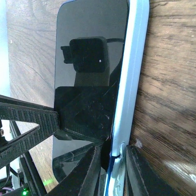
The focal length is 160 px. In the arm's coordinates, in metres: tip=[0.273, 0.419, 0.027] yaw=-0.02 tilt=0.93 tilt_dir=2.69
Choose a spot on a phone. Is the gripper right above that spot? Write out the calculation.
Phone: at (86, 24)
Going straight down, the gripper lands at: (113, 155)
Error right in the image: about -0.022 m
Error up in the image: about 0.081 m
Image right, in the arm's axes = (cos(yaw), sin(yaw)) = (cos(-0.02), sin(-0.02)) = (1.000, -0.020)
Image up, in the arm's axes = (-sin(yaw), cos(yaw)) = (0.020, 1.000)
Move = error right * image right + error up * image up = -0.022 * (1.000, -0.020) + 0.081 * (0.020, 1.000) = (-0.020, 0.081) m
Target = tip + move = (0.273, 0.419) + (-0.020, 0.081) = (0.253, 0.500) m
Length of the move = sqrt((-0.020)^2 + 0.081^2) = 0.083 m
Lined up (within 0.02 m)? 0.083 >= 0.02, so no
